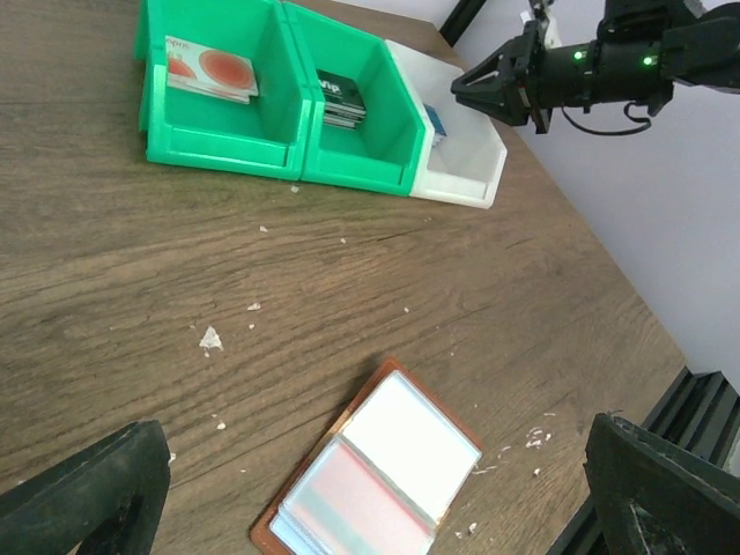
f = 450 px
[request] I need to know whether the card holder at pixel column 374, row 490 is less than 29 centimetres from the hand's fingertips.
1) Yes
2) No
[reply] 1)
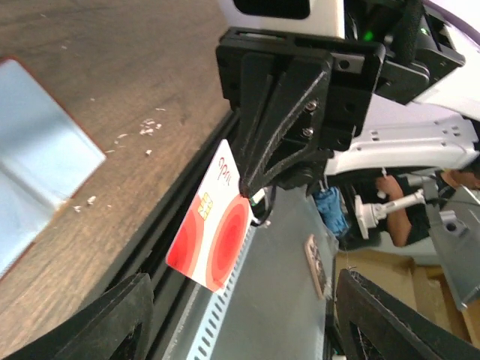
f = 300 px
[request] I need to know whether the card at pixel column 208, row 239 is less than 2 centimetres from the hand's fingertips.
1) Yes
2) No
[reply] 2)
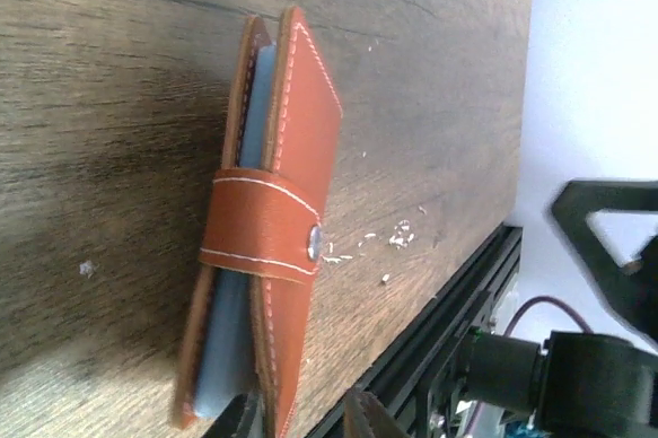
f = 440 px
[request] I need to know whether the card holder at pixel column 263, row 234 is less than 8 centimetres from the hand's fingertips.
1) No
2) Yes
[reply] 2)
